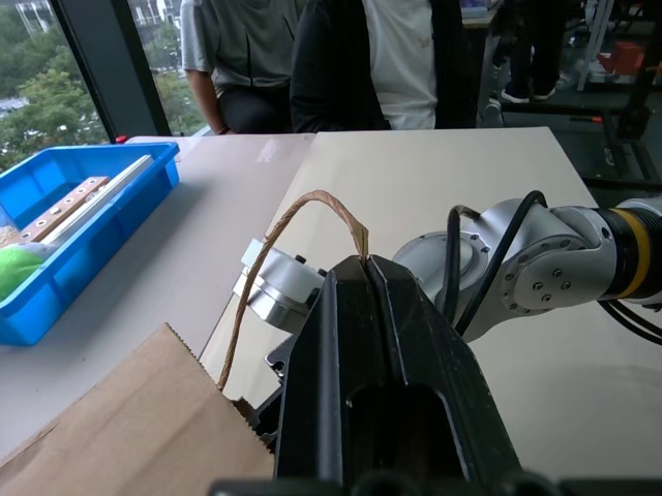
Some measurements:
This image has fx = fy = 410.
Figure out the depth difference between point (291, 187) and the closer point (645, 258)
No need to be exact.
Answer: The extra depth of point (291, 187) over point (645, 258) is 36 centimetres.
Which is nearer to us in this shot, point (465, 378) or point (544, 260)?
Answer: In this photo, of point (465, 378) and point (544, 260), the one closer to the camera is point (465, 378).
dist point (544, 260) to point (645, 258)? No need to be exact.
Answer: Straight-line distance, point (544, 260) to point (645, 258): 6 centimetres.
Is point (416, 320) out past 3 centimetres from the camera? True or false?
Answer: True
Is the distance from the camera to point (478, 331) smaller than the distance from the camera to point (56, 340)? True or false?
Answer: True
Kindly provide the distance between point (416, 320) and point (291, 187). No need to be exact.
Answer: Between point (416, 320) and point (291, 187), the distance is 53 centimetres.
